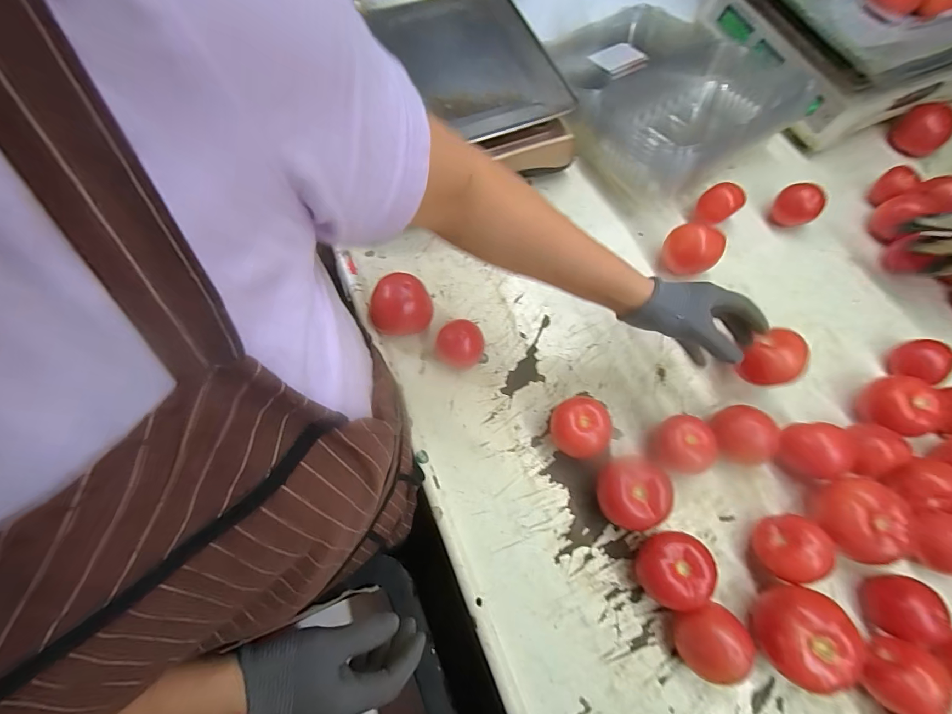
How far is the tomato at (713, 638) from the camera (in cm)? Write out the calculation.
Edges: (672, 643), (754, 643)
Real span ≈ 8.3 cm
Span in pixels = 754 - 672 = 82 px
Focal length ≈ 410 px
Distance = focal length × real span / span in pixels = 410 × 8.3 / 82 = 41.5 cm
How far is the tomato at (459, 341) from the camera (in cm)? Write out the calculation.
Edges: (434, 344), (484, 344)
Real span ≈ 6.5 cm
Span in pixels = 484 - 434 = 50 px
Distance = focal length × real span / span in pixels = 410 × 6.5 / 50 = 53.3 cm
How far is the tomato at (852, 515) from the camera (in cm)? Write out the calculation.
Edges: (807, 513), (911, 514)
Real span ≈ 11.5 cm
Span in pixels = √((911 - 807)² + (514 - 513)²) = 104 px
Distance = focal length × real span / span in pixels = 410 × 11.5 / 104 = 45.3 cm
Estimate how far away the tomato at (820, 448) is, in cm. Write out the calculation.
Edges: (775, 455), (856, 454)
Real span ≈ 9.5 cm
Span in pixels = √((856 - 775)² + (455 - 454)²) = 81 px
Distance = focal length × real span / span in pixels = 410 × 9.5 / 81 = 48.1 cm
